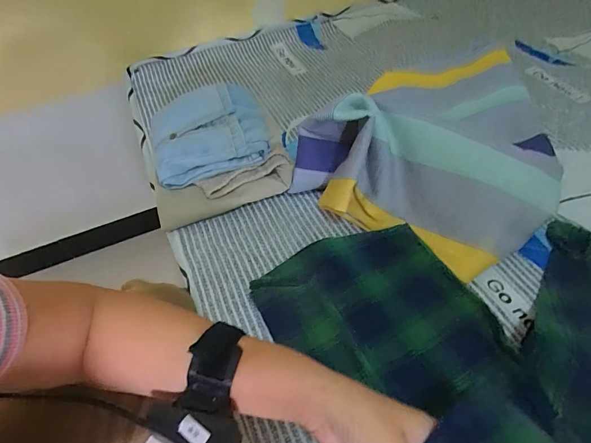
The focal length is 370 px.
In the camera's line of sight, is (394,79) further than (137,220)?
No

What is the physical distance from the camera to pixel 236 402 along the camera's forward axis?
11.23 inches

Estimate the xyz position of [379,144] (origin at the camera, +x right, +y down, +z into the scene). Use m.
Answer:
(0.101, -0.093, 0.443)

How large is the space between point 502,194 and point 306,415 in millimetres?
324

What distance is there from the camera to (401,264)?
0.42 metres

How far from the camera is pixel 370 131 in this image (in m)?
0.43

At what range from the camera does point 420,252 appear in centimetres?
42.4

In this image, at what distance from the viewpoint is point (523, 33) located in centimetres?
76.5

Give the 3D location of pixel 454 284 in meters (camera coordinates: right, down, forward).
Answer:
(0.172, 0.068, 0.400)

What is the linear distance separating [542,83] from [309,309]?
0.61 metres

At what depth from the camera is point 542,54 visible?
0.74 meters

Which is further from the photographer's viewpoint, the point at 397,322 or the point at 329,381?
the point at 397,322

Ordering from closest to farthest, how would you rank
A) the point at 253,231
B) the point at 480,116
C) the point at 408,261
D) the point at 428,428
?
1. the point at 428,428
2. the point at 408,261
3. the point at 253,231
4. the point at 480,116

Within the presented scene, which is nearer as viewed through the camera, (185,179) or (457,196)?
(457,196)

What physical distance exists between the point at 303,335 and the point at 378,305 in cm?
8.6

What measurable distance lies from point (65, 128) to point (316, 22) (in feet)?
1.80

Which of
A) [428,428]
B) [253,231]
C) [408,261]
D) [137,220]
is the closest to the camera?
[428,428]

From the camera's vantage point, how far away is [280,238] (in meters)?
0.46

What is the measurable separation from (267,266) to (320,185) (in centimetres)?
13.4

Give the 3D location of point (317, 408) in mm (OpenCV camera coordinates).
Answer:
(16, 136, 268)

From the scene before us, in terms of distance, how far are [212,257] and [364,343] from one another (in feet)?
0.67

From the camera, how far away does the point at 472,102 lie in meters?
0.59

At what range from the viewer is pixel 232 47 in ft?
2.33
